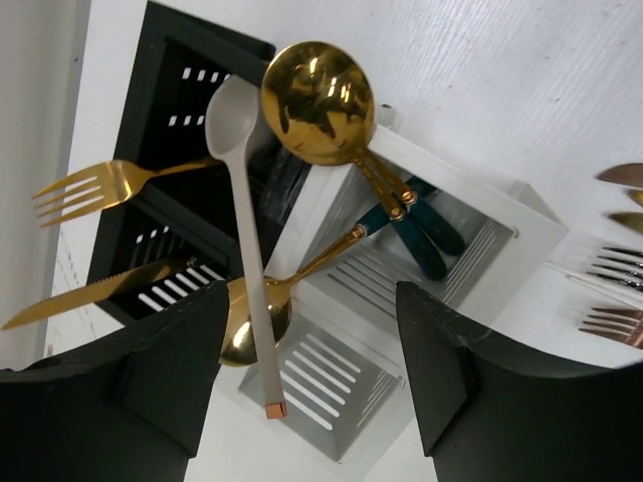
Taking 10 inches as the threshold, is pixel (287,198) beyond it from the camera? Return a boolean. False
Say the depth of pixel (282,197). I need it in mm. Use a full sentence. The estimated depth of pixel (282,197) from the camera is 190 millimetres.
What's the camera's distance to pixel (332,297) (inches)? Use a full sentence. The range from the camera to pixel (332,297) is 7.8 inches.
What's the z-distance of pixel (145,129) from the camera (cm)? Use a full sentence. Pixel (145,129) lies at roughly 20.7 centimetres from the camera.
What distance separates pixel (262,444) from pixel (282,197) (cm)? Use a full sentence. Between pixel (262,444) and pixel (282,197), the distance is 35.1 centimetres.
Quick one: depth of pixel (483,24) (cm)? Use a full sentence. From where the picture was taken, pixel (483,24) is about 25.0 centimetres away.
